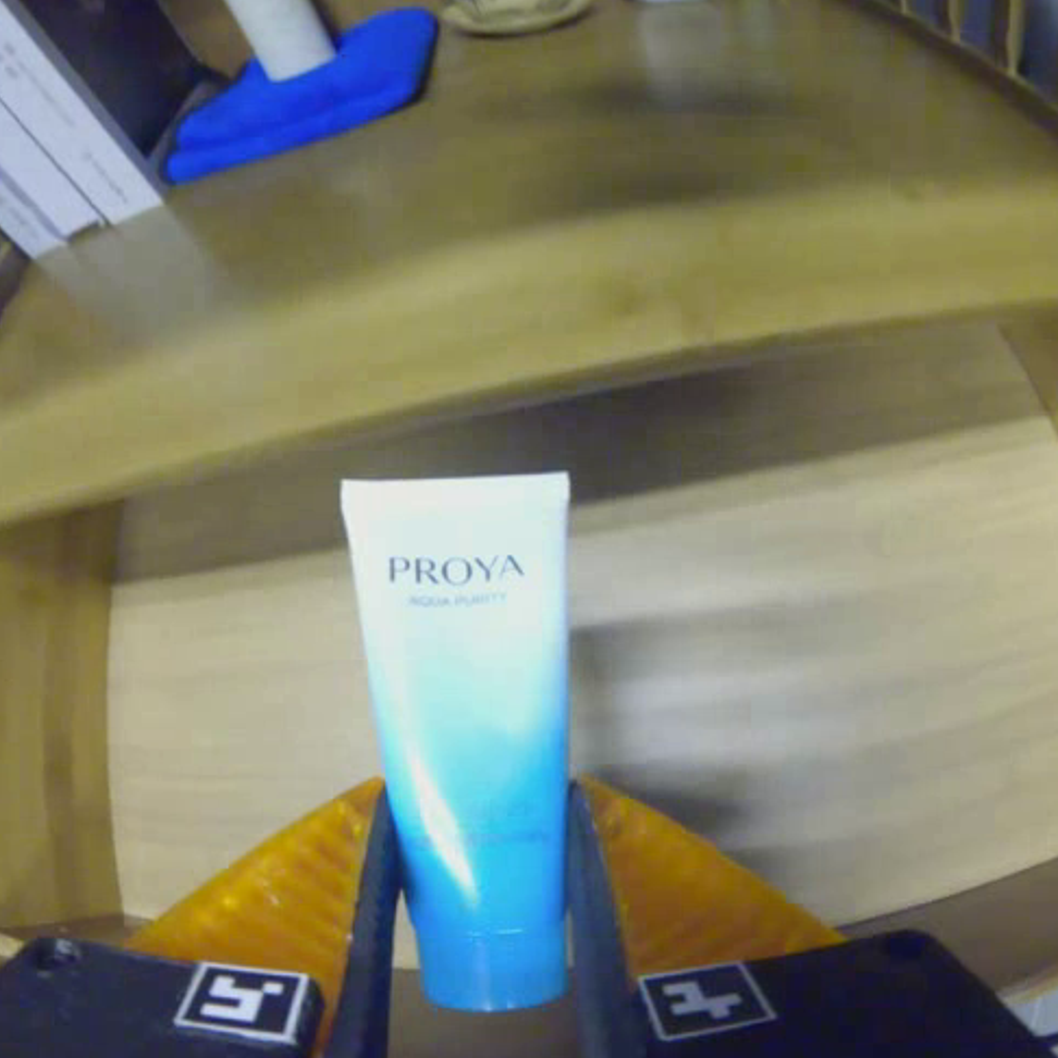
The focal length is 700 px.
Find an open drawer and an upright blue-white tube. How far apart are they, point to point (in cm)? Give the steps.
Open drawer: pixel (778, 678), depth ≈ 24.1 cm
Upright blue-white tube: pixel (460, 721), depth ≈ 11.4 cm
Difference across the image ≈ 11.6 cm
Depth difference = 24.1 − 11.4 = 12.7 cm
Distance = √(difference across the image² + depth difference²) = √(11.6² + 12.7²) = 17.2 cm
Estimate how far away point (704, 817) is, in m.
0.224
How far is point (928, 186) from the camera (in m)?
0.185
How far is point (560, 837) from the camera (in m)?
0.119
